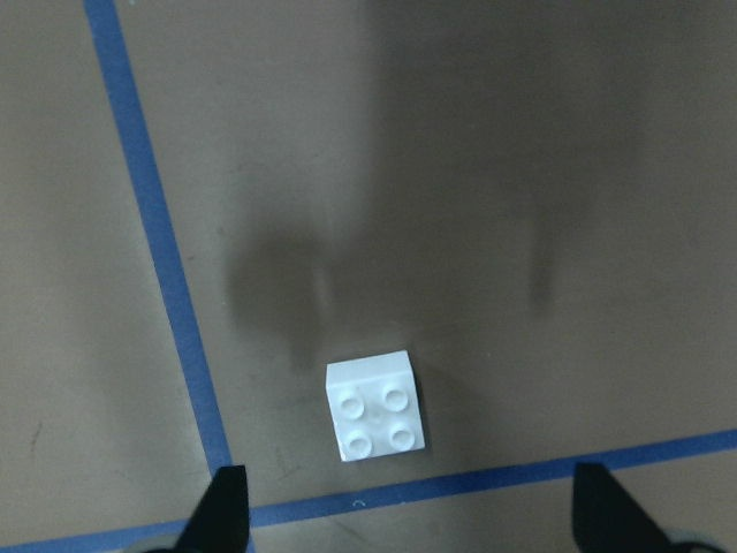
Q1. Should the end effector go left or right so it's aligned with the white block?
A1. Left, I think.

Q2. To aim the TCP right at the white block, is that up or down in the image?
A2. Camera frame says up.

